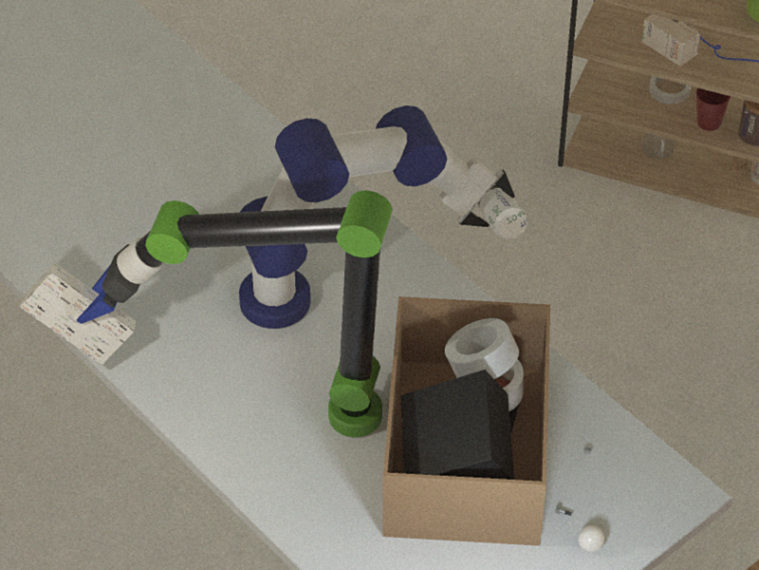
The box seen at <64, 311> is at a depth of 3.65m.
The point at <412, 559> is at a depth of 3.50m.
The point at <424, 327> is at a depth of 3.70m.
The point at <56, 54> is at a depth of 4.31m.
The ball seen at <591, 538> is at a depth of 3.48m.
